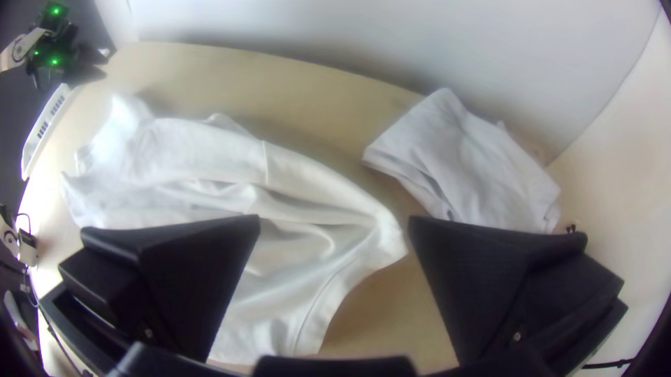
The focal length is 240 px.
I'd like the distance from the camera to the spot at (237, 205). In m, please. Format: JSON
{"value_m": 0.232}
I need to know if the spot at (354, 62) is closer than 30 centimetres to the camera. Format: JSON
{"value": false}
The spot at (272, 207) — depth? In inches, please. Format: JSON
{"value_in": 9.4}
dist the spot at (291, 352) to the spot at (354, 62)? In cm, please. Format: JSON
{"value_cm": 61.3}
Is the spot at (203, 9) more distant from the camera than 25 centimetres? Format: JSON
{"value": true}
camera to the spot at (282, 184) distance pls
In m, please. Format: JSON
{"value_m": 0.246}
